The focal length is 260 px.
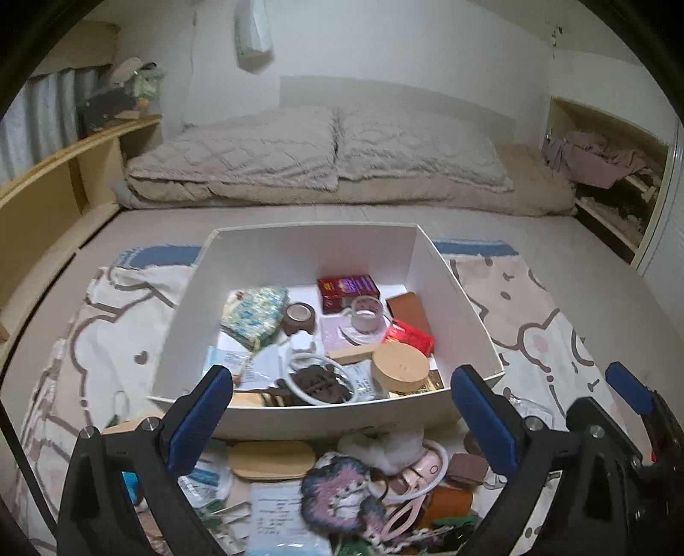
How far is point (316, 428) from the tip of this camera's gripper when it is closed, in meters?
0.10

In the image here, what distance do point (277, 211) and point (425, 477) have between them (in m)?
0.68

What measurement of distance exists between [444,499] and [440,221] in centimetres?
67.8

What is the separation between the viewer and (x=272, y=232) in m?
0.36

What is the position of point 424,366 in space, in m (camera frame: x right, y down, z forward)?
(0.094, 0.081, 0.273)

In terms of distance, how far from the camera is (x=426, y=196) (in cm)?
75.8

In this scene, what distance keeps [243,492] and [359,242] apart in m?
0.35

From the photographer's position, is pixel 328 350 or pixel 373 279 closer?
pixel 328 350

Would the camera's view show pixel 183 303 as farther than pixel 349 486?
Yes

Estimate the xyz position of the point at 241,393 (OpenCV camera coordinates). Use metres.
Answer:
(-0.107, 0.110, 0.259)

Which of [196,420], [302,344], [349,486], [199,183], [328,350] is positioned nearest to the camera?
[196,420]

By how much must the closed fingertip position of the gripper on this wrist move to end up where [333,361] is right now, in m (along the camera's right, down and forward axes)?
(-0.006, 0.042, 0.158)

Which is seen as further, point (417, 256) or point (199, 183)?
point (199, 183)

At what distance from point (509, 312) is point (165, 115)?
1.41 meters

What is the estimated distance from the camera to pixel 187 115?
0.80 m

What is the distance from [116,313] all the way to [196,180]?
0.49 m

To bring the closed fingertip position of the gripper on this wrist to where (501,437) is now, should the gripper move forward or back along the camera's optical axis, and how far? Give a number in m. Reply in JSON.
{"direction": "back", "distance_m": 0.069}

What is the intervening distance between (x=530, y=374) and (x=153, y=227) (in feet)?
2.97

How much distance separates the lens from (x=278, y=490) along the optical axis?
18.5 cm

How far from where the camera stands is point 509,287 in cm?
44.3

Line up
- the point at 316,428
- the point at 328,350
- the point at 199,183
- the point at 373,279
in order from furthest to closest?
the point at 199,183
the point at 373,279
the point at 328,350
the point at 316,428

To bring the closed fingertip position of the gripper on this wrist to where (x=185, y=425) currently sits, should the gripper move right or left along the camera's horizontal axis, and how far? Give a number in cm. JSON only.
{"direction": "left", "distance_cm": 4.8}

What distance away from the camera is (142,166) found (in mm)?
597

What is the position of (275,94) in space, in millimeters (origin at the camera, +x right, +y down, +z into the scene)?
(-258, -804, 816)

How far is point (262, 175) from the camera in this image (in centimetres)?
68.4

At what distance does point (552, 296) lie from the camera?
17.61 inches

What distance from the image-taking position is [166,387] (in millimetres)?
187
